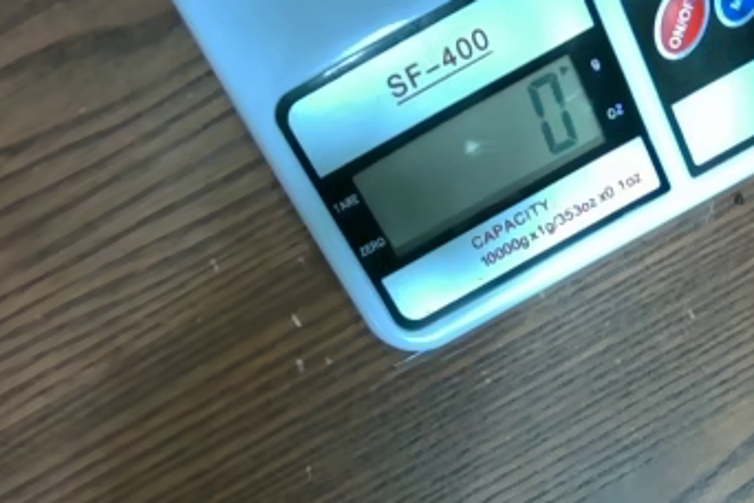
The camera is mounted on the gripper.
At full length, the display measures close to 5 cm.
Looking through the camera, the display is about 15 cm away.
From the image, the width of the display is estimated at 2 cm.
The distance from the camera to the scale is 15 cm.
